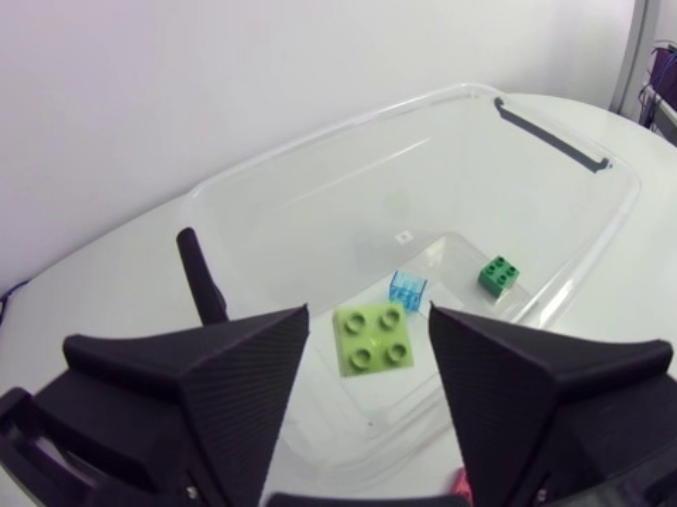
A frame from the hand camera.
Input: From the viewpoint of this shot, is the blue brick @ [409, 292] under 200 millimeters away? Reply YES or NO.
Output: NO
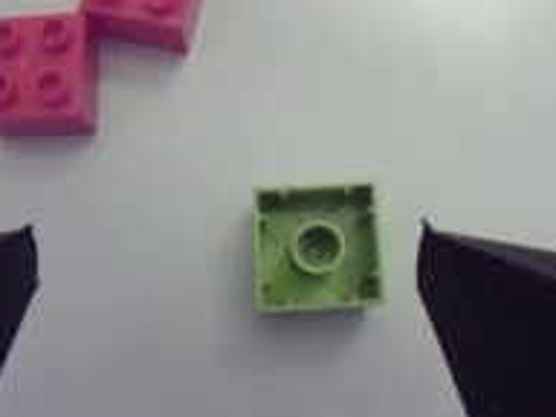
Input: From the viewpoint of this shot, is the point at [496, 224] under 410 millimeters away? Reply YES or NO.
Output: YES
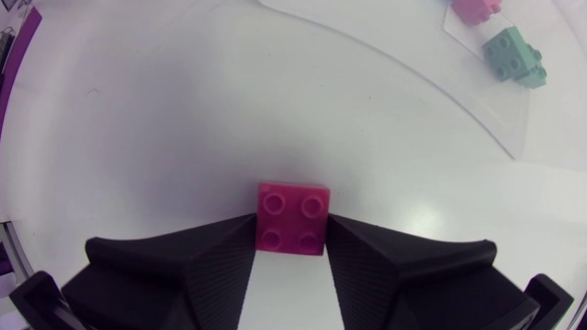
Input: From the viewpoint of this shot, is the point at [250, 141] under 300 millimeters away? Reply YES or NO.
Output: YES
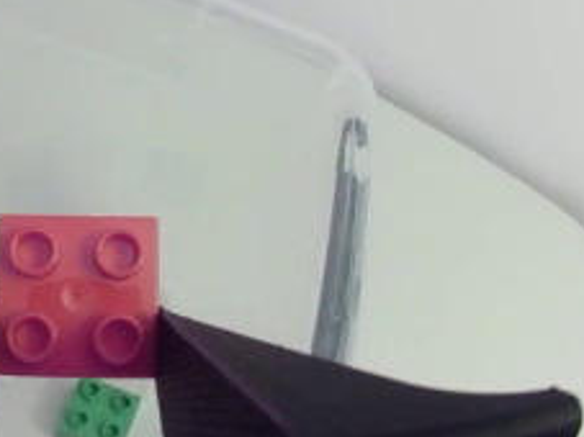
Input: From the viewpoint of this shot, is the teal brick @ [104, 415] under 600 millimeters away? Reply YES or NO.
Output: YES
